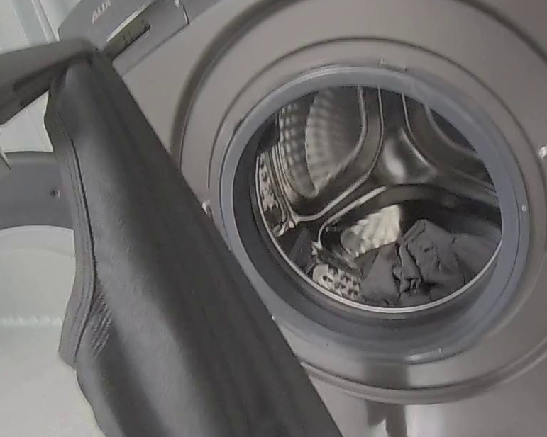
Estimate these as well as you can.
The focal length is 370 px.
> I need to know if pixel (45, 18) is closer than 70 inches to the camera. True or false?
True
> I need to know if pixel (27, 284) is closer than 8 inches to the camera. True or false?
False
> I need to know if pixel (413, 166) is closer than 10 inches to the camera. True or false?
False
